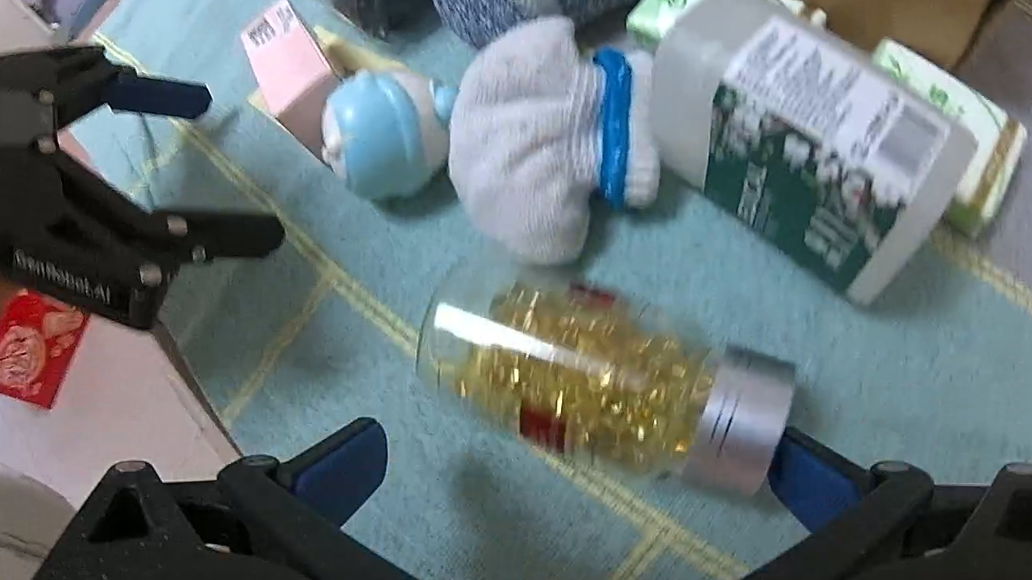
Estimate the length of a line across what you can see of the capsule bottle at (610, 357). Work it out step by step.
Actual span ≈ 4.1 cm
Edge pixels: (573, 456), (631, 302)
Apparent span = √((631 - 573)² + (456 - 302)²) = 165 px
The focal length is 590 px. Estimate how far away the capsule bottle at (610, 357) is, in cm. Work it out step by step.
Distance = focal length · actual span / apparent span = 590 · 4.1 / 165 = 14.7 cm
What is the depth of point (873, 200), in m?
0.12
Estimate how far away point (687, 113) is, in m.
0.15
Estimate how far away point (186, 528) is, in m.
0.06
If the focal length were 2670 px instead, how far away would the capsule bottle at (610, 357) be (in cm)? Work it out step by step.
Distance = focal length · actual span / apparent span = 2670 · 4.1 / 165 = 66.3 cm
